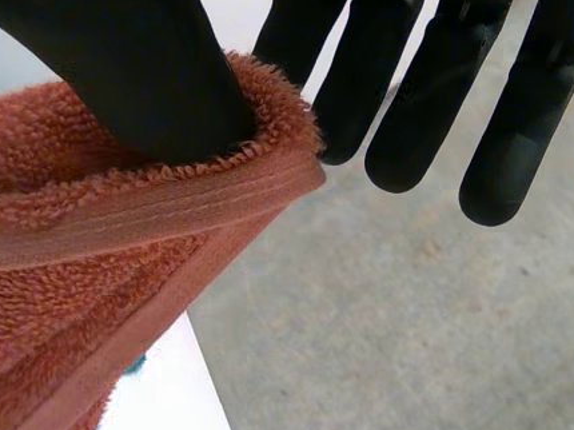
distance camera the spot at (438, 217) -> approx. 812 millimeters
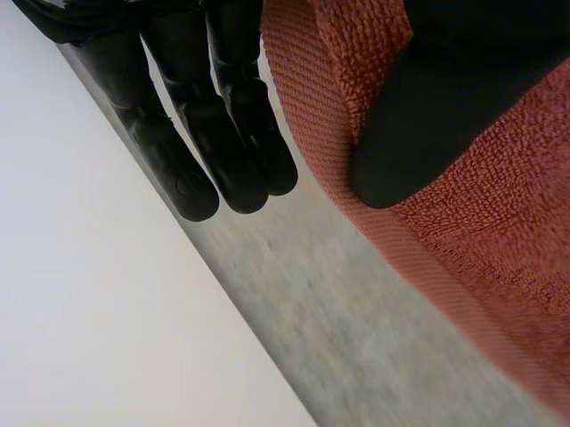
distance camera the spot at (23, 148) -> approx. 516 millimeters
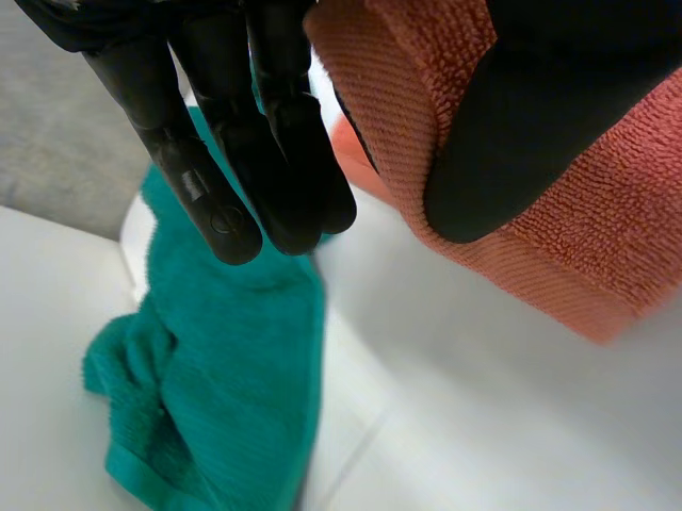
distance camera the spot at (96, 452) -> approx. 285 millimeters
